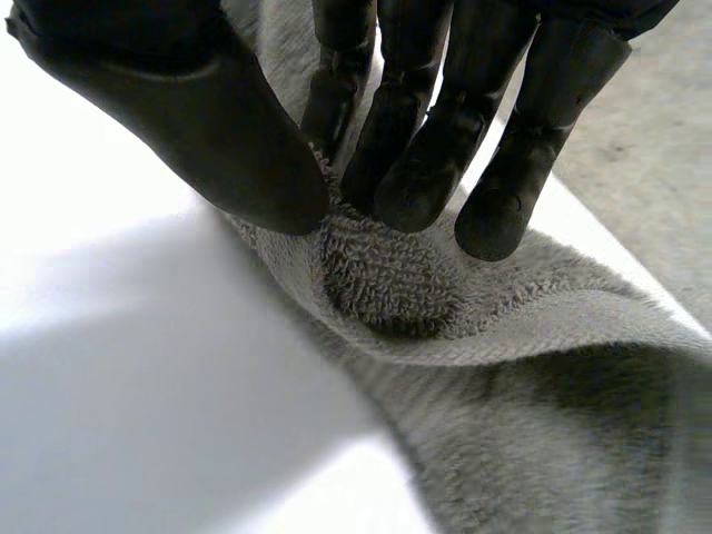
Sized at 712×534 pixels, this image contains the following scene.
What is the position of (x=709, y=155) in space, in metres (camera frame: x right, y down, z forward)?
(0.418, -0.126, 0.508)

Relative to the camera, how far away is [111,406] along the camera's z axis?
0.285ft

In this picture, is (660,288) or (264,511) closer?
(264,511)

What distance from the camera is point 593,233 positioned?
524 millimetres

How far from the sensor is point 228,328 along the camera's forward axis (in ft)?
0.36

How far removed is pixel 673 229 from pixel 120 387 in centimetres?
63.5

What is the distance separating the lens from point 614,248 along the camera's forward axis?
53.5cm

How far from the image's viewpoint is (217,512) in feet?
0.28

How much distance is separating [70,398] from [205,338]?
0.03m

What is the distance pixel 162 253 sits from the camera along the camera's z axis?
11.4 centimetres

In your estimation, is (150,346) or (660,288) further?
(660,288)

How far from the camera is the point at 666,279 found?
0.55 metres

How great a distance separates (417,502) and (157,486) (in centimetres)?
6.3

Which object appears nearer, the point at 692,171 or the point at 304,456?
the point at 304,456

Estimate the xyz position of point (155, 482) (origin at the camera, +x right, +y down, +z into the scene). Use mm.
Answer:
(-38, 42, 83)

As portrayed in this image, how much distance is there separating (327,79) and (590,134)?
21.92 inches

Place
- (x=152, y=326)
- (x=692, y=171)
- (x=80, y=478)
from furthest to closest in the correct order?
(x=692, y=171), (x=152, y=326), (x=80, y=478)

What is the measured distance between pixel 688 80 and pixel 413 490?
0.62 meters

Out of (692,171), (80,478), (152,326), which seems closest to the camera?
(80,478)

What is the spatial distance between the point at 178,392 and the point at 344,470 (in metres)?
0.04

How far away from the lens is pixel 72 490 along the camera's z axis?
7.7 cm

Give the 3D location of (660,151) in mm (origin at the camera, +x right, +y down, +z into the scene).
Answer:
(380, -138, 536)

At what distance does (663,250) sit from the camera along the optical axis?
21.50 inches
